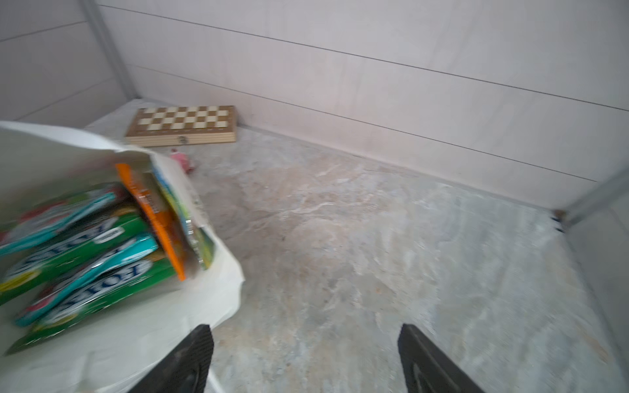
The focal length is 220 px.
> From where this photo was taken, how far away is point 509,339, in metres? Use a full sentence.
Point 509,339 has a depth from the camera of 0.318 m.
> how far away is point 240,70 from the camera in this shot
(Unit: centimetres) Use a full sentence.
The distance from the camera to point 240,70 is 54.2 cm.
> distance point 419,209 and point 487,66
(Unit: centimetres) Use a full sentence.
The actual distance between point 419,209 and point 487,66 is close to 26.0 cm.
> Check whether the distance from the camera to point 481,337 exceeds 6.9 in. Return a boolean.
true
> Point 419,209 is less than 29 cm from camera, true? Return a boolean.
false
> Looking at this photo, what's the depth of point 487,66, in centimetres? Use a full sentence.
Point 487,66 sits 38.9 cm from the camera.
